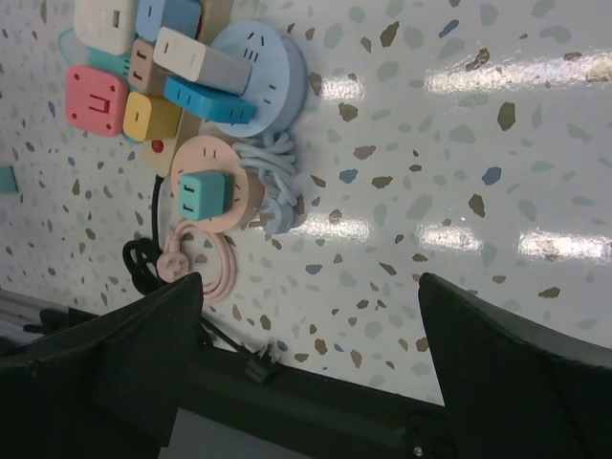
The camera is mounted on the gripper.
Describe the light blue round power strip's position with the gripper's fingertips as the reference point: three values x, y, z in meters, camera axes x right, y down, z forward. (-0.029, -0.144, 0.170)
